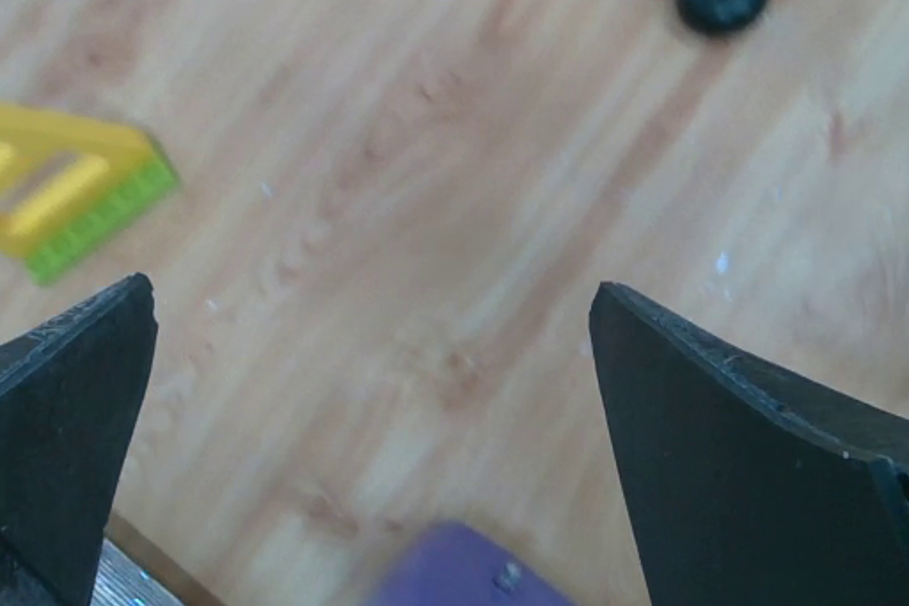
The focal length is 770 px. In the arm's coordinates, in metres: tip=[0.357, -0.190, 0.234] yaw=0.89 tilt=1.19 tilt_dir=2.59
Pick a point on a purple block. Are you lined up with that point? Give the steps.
Purple block: at (457, 583)
Where the gripper would land if it went straight down: (513, 374)
Gap right in the picture ≈ -0.018 m
Gap up in the picture ≈ -0.081 m
Picture right, in the arm's axes = (cos(yaw), sin(yaw)) = (cos(0.89), sin(0.89)) = (0.629, 0.777)
Picture up, in the arm's axes = (-sin(yaw), cos(yaw)) = (-0.777, 0.629)
Move = gap right × picture right + gap up × picture up = -0.018 × (0.629, 0.777) + (-0.081) × (-0.777, 0.629) = (0.052, -0.065) m
New position = tip + move = (0.357, -0.190) + (0.052, -0.065) = (0.409, -0.255) m
Distance to move = √(0.052² + (-0.065)²) = 0.083 m
Lined up (within 0.02 m)? 0.083 ≥ 0.02, so no
